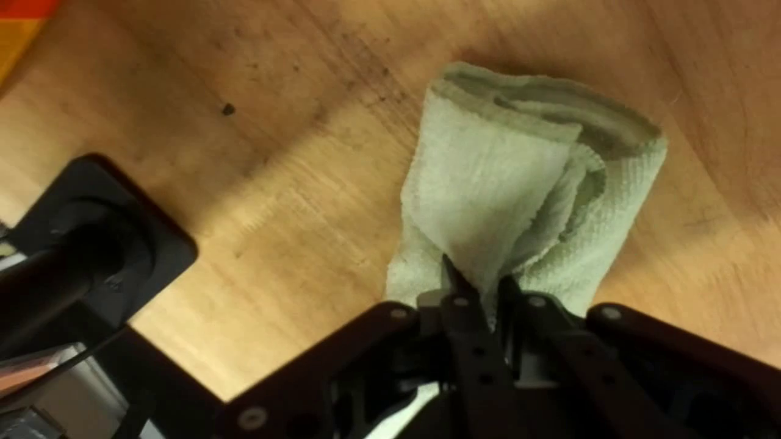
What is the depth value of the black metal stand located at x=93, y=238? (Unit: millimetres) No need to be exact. 229 millimetres.
